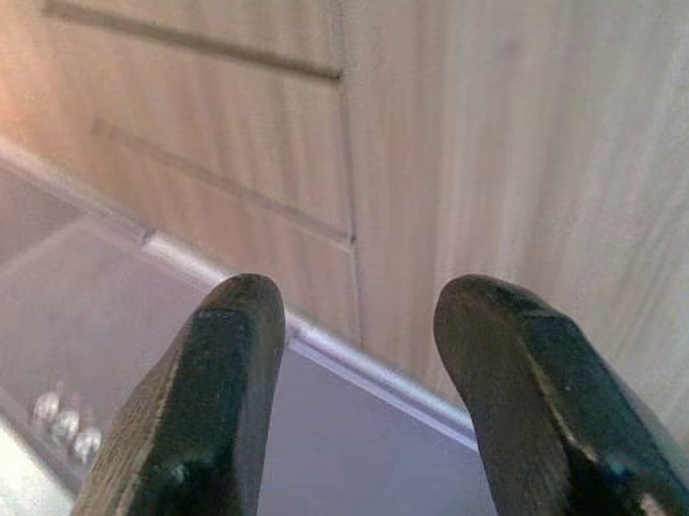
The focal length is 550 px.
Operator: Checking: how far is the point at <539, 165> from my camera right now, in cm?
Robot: The depth is 53.4 cm.
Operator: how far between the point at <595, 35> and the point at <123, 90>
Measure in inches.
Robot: Around 30.7 in.
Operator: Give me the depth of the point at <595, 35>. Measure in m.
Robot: That's 0.435 m.
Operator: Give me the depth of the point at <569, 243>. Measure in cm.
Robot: Depth: 56.7 cm.
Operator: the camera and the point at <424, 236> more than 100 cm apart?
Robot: no
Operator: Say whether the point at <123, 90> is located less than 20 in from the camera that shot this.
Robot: no
